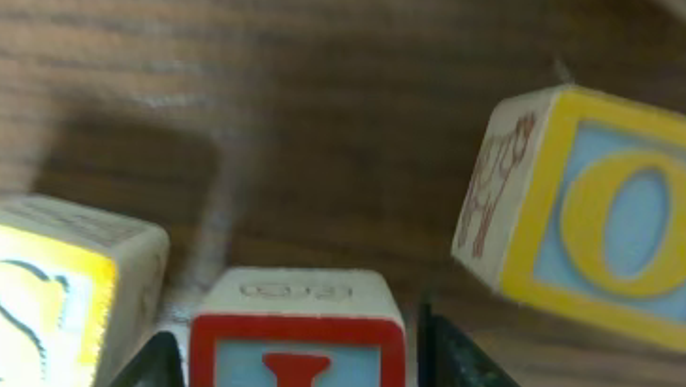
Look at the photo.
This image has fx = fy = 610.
(1) Compute the depth of point (x=81, y=219) in camera coordinates. I need it in cm.
Solution: 10.0 cm
(2) How far away from the viewer does point (x=281, y=127) sit (cm)?
Solution: 11.3 cm
(3) How much distance separates the camera from point (x=389, y=280) (cm)?
Solution: 11.6 cm
(4) What's the z-distance of point (x=315, y=133) from the camera (cm)?
Solution: 11.3 cm
